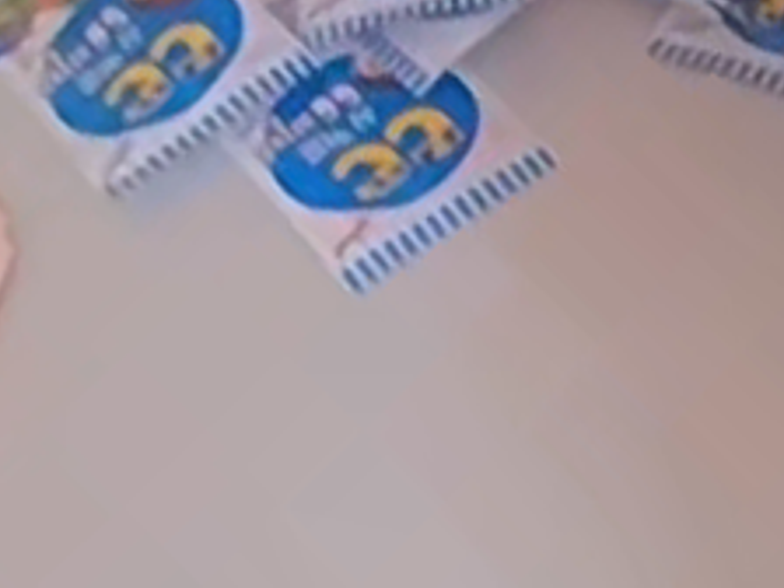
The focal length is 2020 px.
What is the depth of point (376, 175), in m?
0.516
